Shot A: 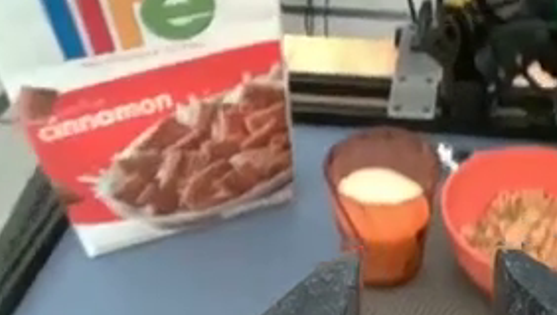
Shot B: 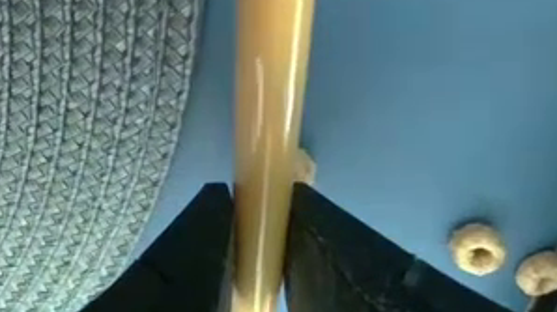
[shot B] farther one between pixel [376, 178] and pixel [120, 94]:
Pixel [376, 178]
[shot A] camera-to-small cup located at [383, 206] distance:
45.4 centimeters
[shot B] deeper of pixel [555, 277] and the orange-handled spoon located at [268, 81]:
Pixel [555, 277]
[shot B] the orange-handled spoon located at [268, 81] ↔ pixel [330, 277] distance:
2.7 centimeters
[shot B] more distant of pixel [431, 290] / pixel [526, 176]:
Pixel [526, 176]
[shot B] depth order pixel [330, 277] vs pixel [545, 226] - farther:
Pixel [545, 226]
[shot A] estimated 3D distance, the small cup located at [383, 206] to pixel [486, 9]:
22.1 centimeters
